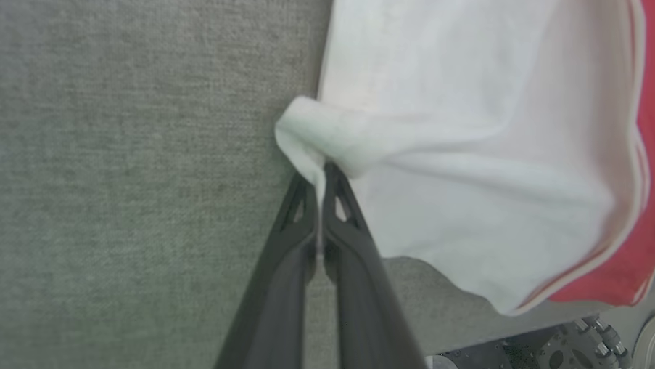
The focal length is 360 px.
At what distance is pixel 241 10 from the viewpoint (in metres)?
0.09

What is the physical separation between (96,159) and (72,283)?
0.04 metres

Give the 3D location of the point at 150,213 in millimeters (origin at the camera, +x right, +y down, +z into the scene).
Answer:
(-50, 8, 98)

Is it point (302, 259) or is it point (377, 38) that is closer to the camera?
point (302, 259)

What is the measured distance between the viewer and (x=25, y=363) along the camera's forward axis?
9.9 cm

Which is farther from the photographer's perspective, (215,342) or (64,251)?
(215,342)

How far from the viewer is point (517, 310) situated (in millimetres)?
157

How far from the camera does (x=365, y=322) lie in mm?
66

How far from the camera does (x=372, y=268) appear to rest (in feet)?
0.24

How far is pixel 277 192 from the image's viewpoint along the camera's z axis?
4.31 inches

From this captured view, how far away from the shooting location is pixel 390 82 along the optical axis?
0.348ft

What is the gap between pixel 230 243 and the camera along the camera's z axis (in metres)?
0.11

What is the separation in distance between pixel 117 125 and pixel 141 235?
32 mm

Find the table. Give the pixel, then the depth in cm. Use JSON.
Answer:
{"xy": [61, 121], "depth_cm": 8.3}

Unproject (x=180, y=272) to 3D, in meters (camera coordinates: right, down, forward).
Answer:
(-0.044, 0.027, 0.107)

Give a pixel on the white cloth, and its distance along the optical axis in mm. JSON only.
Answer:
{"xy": [468, 121], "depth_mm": 119}

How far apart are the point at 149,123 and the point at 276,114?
3.5cm

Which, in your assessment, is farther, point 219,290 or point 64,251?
point 219,290

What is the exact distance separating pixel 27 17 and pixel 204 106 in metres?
0.05
